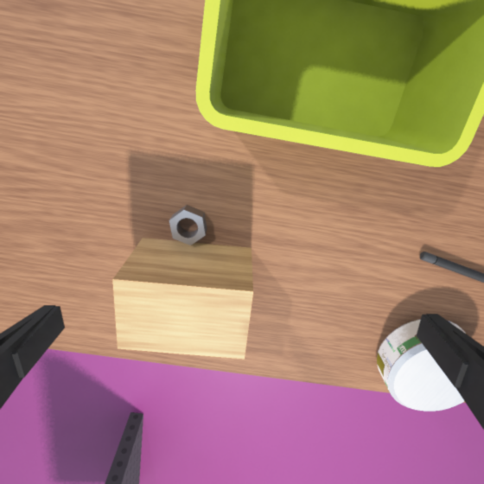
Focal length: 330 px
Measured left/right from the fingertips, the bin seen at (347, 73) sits 6.9 centimetres right.
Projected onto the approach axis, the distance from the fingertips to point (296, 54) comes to 16.5 centimetres.
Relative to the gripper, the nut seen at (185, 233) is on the left.
